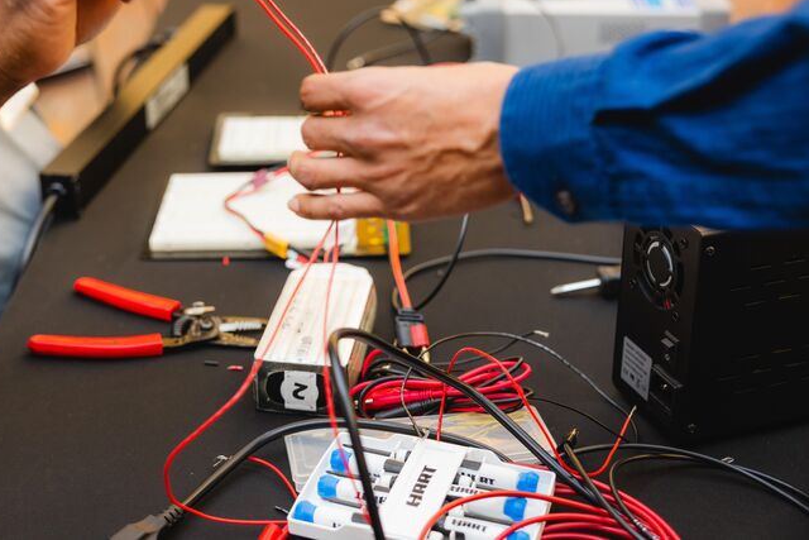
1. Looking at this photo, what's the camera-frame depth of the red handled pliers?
That's 4.0 feet.
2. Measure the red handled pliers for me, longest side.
around 0.6 feet
